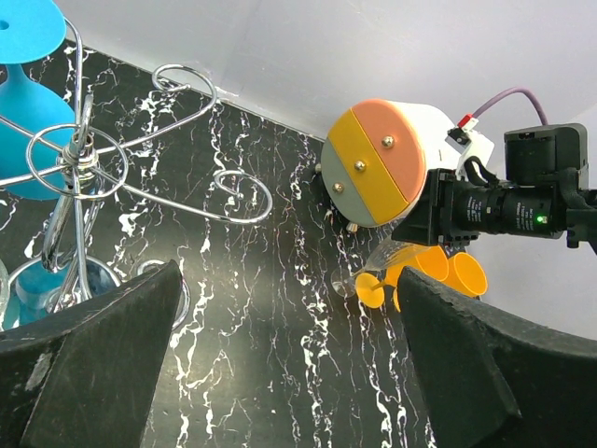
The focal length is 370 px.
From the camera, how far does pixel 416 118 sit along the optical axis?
0.646m

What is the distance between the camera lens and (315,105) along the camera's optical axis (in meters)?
0.854

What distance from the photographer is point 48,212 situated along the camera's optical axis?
509mm

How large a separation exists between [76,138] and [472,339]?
0.737 feet

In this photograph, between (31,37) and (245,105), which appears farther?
(245,105)

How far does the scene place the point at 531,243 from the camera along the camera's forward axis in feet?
2.939

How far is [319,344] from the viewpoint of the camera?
62.6cm

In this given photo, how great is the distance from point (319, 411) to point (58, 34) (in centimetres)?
56.7

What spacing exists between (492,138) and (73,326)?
1.081m

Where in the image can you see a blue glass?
(23, 141)

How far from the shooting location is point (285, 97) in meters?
0.829

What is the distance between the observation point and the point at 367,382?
63.8cm

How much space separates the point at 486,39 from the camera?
0.737 meters

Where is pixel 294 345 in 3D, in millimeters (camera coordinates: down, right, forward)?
(196, 4, 602)

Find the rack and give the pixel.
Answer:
(252, 220)

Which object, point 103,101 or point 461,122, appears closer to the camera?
point 461,122

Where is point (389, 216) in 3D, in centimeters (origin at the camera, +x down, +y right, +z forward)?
(-2.0, 18.2, 68.2)

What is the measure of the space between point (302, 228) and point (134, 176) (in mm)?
323

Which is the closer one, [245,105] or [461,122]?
[461,122]
